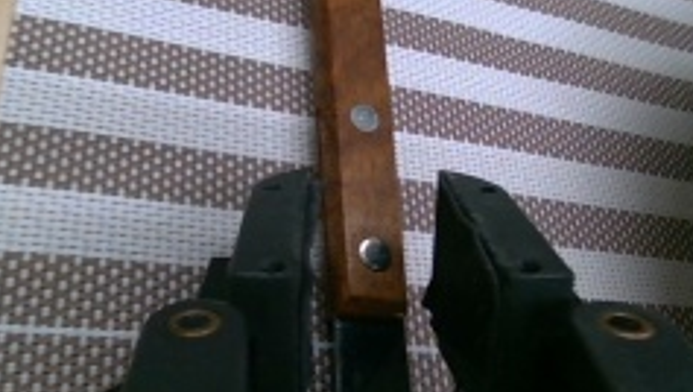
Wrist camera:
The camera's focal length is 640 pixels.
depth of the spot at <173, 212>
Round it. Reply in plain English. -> The camera is separated from the spot at <173, 212> by 4 inches.
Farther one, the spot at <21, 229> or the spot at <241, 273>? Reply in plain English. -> For the spot at <21, 229> versus the spot at <241, 273>, the deeper object is the spot at <21, 229>.
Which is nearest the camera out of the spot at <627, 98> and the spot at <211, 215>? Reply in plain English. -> When the spot at <627, 98> and the spot at <211, 215> are compared by distance to the camera, the closer is the spot at <211, 215>.
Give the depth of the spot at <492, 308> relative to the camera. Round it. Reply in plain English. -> The camera sees the spot at <492, 308> at a depth of 3 inches.
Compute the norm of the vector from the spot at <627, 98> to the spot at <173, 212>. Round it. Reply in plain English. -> A string stretched from the spot at <627, 98> to the spot at <173, 212> would measure 5 inches.
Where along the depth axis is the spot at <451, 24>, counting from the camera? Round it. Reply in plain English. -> The scene depth at the spot at <451, 24> is 6 inches.
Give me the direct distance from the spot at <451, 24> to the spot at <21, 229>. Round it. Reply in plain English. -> distance from the spot at <451, 24> to the spot at <21, 229> is roughly 4 inches
